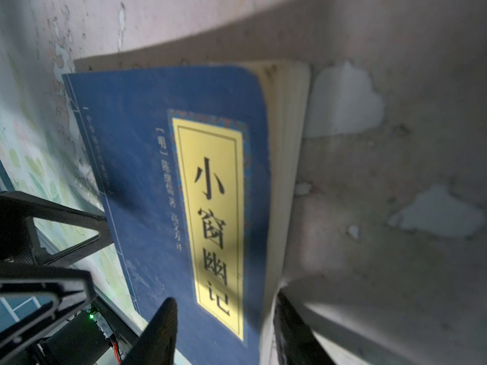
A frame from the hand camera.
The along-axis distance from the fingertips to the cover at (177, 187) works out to 0.010 m.
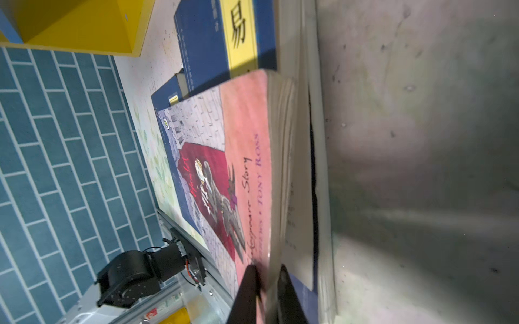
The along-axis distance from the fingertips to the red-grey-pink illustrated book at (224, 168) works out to 0.036 m.
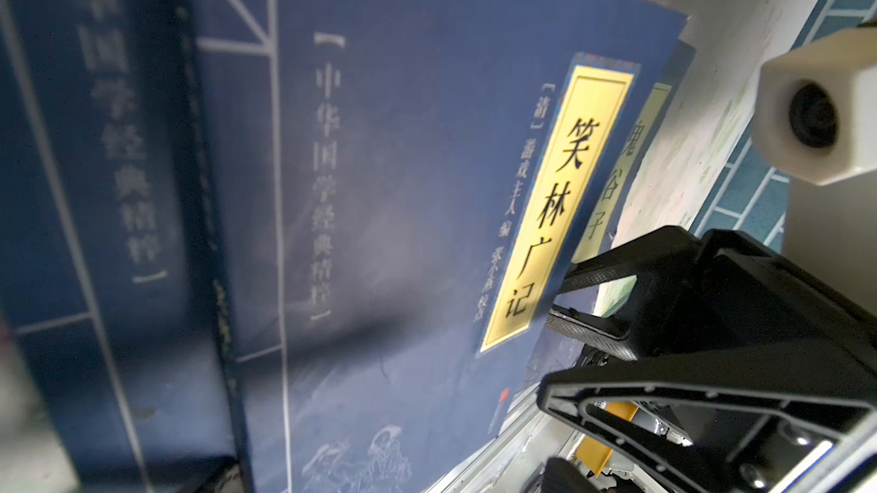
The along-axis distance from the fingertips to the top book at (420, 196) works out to 0.016 m.
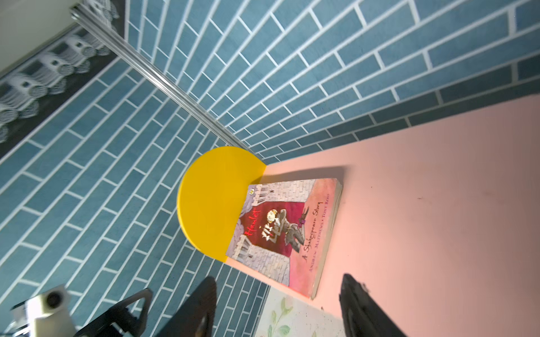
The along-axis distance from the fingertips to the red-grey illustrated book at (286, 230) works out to 0.144 m.
